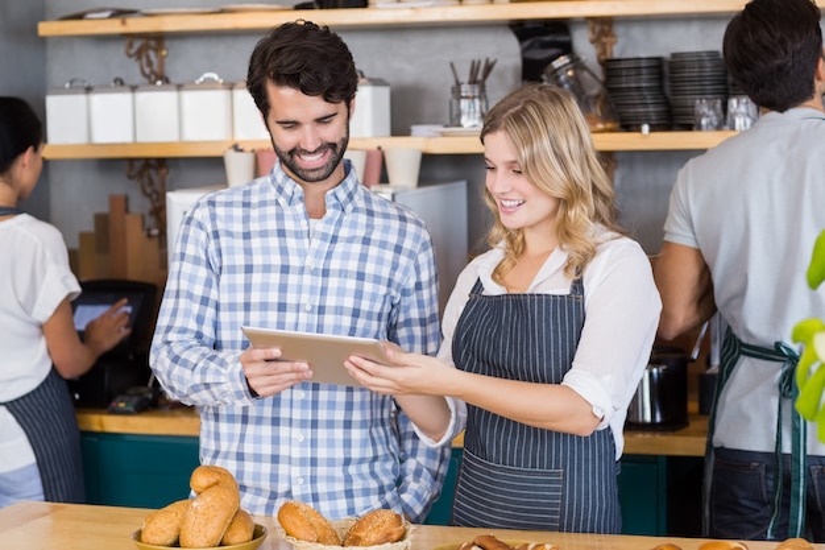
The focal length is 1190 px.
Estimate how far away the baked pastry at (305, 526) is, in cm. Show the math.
Opposite edges: (276, 513), (340, 538)
Physical span ≈ 9.3 cm
Span in the image = √((340 − 276)² + (538 − 513)²) = 69 px
Depth = focal length × physical span ÷ span in the image = 1190 × 9.3 ÷ 69 = 160.4 cm
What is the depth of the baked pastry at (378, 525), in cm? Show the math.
Opposite edges: (343, 537), (406, 529)
Physical span ≈ 8.4 cm
Span in the image = √((406 − 343)² + (537 − 529)²) = 64 px
Depth = focal length × physical span ÷ span in the image = 1190 × 8.4 ÷ 64 = 156.2 cm
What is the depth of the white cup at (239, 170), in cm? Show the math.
Opposite edges: (233, 148), (233, 187)
Physical span ≈ 11.1 cm
Span in the image = 187 − 148 = 39 px
Depth = focal length × physical span ÷ span in the image = 1190 × 11.1 ÷ 39 = 338.7 cm
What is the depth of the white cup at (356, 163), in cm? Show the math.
Opposite edges: (359, 149), (359, 181)
Physical span ≈ 8.7 cm
Span in the image = 181 − 149 = 32 px
Depth = focal length × physical span ÷ span in the image = 1190 × 8.7 ÷ 32 = 323.5 cm
